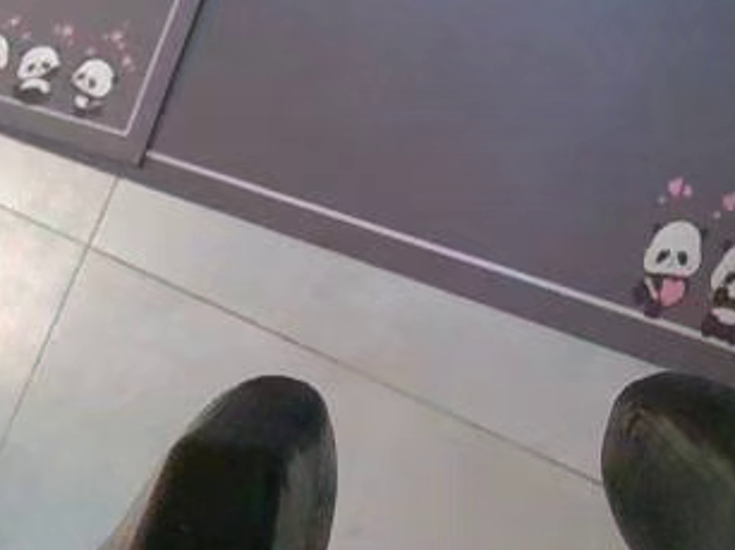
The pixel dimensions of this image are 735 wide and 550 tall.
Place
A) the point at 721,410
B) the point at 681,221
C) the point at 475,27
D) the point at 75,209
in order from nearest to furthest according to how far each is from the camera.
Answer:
the point at 721,410 → the point at 681,221 → the point at 475,27 → the point at 75,209

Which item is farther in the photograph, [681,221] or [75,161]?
[75,161]

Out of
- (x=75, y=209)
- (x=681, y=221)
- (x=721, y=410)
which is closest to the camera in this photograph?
(x=721, y=410)

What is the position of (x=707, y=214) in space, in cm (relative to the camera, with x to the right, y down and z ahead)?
(22.6, -4.0, 63.9)

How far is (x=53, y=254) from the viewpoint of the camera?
0.85 m

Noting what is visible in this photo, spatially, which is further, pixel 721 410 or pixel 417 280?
pixel 417 280

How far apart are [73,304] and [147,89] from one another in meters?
0.19

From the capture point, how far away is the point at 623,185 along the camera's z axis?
66.6cm

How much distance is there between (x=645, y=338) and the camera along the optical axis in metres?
0.64

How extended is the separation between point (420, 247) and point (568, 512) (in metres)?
0.22

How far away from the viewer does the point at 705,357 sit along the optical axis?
62.1 centimetres

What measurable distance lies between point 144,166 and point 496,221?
0.31 m

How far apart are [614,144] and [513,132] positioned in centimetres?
7.4

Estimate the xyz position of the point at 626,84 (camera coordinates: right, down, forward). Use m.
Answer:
(0.181, -0.133, 0.681)

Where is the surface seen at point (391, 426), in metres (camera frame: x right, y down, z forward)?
(0.018, 0.111, 0.699)

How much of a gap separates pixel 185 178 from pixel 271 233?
0.319 ft

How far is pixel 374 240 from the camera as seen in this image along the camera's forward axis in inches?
28.91

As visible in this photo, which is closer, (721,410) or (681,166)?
(721,410)

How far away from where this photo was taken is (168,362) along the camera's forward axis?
786 millimetres

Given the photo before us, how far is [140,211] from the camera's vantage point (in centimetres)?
82.8

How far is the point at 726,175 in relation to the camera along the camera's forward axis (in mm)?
640

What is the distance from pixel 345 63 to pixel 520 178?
17.7 cm

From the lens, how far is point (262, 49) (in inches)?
31.88
